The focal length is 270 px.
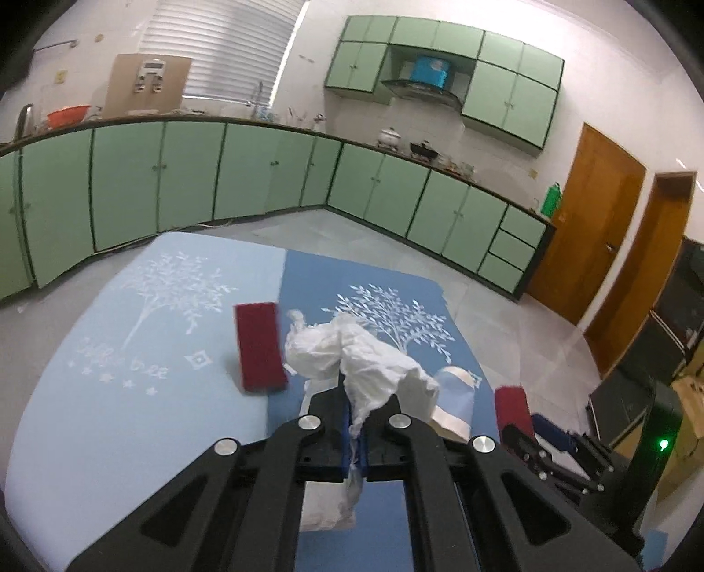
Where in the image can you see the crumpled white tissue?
(352, 352)

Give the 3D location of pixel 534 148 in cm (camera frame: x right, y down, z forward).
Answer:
(156.3, -129.3, 164.7)

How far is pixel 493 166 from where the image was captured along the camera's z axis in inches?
85.36

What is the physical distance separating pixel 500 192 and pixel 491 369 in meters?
1.904

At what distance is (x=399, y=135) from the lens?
2.501 metres

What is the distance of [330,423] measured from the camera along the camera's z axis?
0.258ft

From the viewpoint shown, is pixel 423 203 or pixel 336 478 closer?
pixel 336 478

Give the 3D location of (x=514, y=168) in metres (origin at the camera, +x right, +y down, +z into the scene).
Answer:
(1.591, -1.279, 2.064)

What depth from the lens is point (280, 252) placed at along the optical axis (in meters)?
0.485

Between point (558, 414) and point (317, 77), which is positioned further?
point (317, 77)

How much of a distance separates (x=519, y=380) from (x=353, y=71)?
3044 mm

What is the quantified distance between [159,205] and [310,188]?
1423 millimetres

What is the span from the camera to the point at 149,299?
283 millimetres

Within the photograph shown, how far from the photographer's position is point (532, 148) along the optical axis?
169.1 cm

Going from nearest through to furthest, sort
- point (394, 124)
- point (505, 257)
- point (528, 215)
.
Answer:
point (528, 215), point (505, 257), point (394, 124)

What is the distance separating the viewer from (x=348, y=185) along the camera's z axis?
2480 millimetres

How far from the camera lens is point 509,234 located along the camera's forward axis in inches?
74.61

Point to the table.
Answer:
[110,418]

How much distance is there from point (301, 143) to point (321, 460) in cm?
231.0
